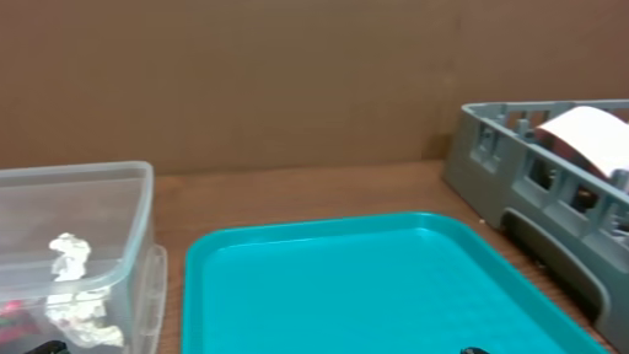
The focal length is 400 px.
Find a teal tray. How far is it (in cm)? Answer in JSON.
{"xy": [339, 306], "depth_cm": 35.0}
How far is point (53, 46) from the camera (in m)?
0.517
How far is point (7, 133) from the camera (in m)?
0.565
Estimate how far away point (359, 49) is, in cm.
55.0
